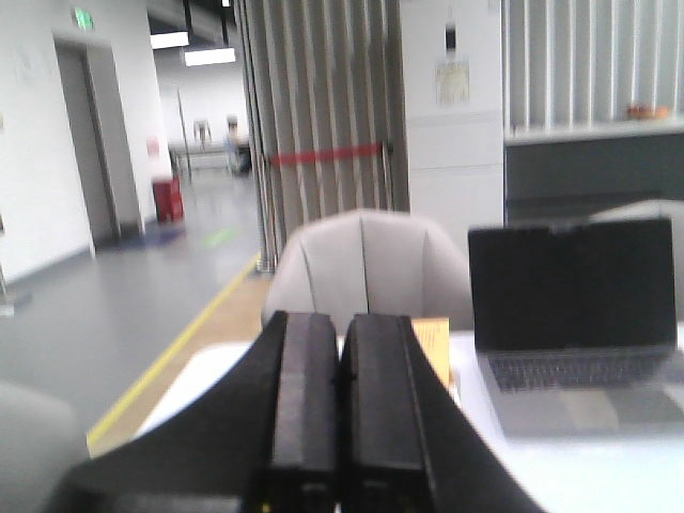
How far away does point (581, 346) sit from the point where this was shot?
About 81.7 cm.

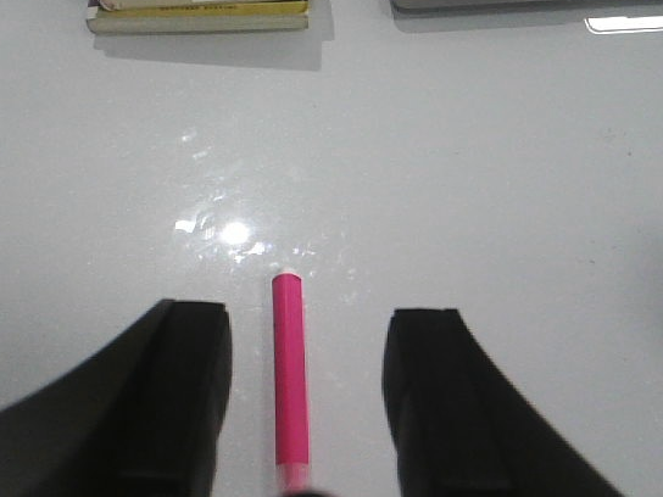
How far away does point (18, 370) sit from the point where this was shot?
About 30.3 cm.

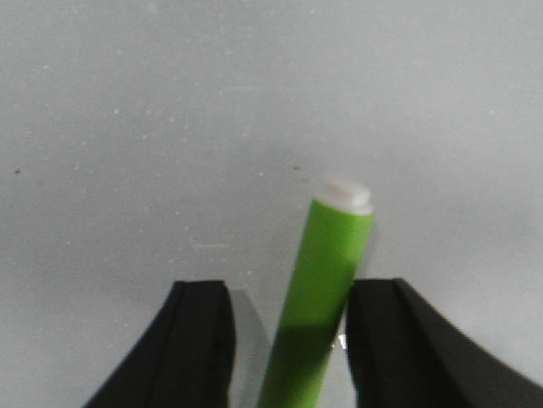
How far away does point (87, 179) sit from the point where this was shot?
About 12.0 cm.

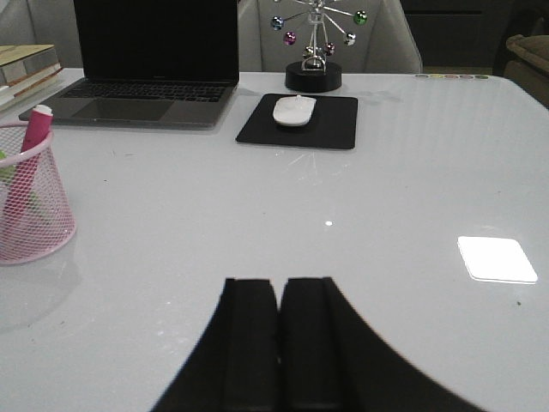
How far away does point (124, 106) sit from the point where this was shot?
About 67.7 cm.

